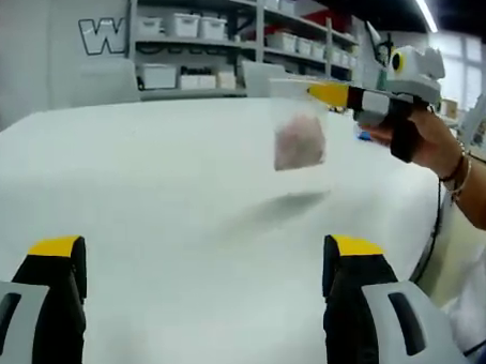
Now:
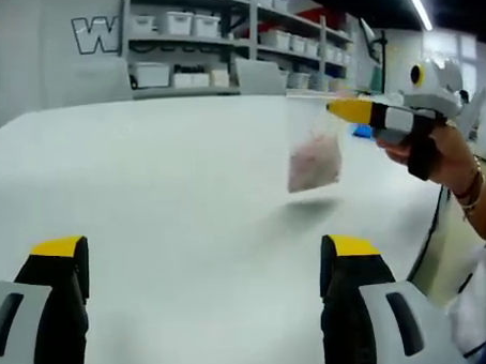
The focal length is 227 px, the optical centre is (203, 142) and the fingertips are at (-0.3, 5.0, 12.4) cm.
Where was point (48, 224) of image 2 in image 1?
[53, 223]
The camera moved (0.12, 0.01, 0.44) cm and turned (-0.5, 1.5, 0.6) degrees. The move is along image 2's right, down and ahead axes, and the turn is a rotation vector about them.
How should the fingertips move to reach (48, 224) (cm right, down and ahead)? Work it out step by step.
In image 1: (53, 223)
Lens distortion: too large to triangulate
Estimated depth ≈ 20.3 cm
Right of the camera ≈ -17.8 cm
Down from the camera ≈ 9.4 cm
From the fingertips = (right, down, depth) − fingertips = (-17.8, 9.4, 20.3) − (-0.3, 5.0, 12.4) = (-17.5, 4.4, 7.9) cm
Is that point where the fingertips would close? no
